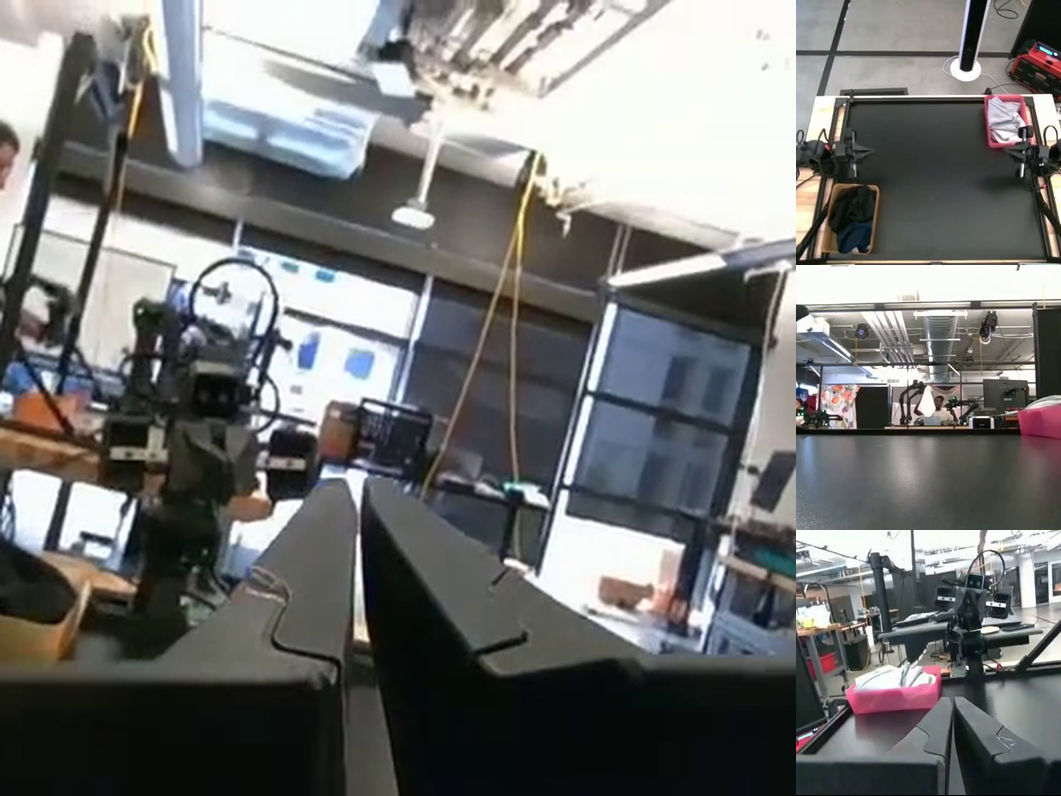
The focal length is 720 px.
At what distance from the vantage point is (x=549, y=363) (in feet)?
16.190

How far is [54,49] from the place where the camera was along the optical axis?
3539 millimetres

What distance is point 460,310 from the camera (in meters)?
4.788

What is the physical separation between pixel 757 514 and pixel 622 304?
155.8 centimetres

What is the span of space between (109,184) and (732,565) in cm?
384.2

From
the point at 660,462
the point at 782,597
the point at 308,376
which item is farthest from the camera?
the point at 660,462

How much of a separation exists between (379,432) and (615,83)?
2.216 meters

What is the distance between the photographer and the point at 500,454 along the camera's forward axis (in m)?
4.918

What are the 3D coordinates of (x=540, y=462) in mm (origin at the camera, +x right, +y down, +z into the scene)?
(925, 429, 4958)

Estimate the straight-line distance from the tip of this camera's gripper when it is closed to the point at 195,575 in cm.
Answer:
71.5

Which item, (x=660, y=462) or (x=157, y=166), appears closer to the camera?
(x=157, y=166)

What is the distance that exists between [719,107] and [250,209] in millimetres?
2602

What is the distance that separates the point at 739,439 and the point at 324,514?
561.2 cm

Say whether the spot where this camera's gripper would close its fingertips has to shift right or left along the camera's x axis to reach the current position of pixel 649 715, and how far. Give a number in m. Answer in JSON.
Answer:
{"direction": "right", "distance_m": 0.017}

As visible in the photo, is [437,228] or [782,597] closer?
[782,597]

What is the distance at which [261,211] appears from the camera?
4474 mm

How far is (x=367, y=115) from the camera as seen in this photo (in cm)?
416.1

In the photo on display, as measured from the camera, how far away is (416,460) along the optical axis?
14.112ft

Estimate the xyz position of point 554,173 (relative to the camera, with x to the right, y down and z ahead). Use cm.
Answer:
(95.0, -139.6, 461.9)

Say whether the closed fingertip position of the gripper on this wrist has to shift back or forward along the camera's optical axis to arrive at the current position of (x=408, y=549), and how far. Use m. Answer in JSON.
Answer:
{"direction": "back", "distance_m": 0.028}

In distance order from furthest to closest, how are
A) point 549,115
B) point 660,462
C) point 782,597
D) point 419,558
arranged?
point 660,462
point 549,115
point 782,597
point 419,558

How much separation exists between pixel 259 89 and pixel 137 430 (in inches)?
155.26

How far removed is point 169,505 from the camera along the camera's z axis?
2.359 ft

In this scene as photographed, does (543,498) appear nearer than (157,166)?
No

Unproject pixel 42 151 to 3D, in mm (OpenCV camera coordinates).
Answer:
(-1729, -1208, 3300)

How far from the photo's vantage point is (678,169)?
4.253 m

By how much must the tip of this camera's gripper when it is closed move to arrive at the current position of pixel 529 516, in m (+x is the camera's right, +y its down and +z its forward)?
(0.856, 0.763, 4.835)
